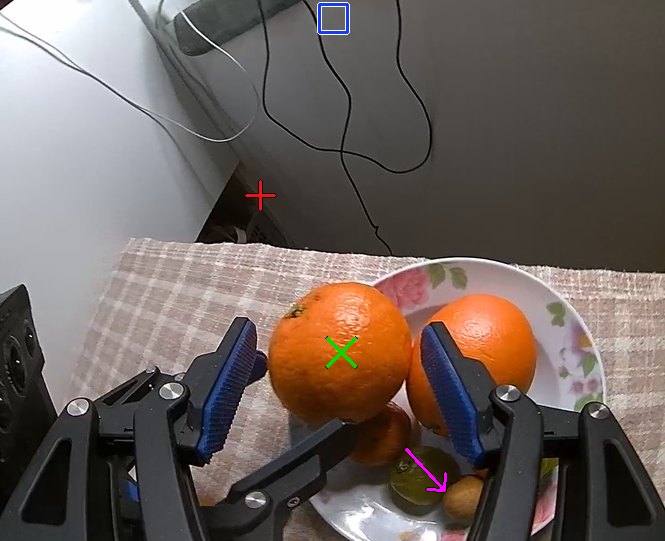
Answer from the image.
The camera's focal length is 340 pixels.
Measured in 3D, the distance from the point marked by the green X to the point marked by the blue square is 0.38 m.
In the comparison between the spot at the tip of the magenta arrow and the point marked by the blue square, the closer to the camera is the spot at the tip of the magenta arrow.
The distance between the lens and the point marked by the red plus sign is 0.72 m.
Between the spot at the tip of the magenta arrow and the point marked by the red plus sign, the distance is 0.68 m.
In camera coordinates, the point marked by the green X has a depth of 0.13 m.
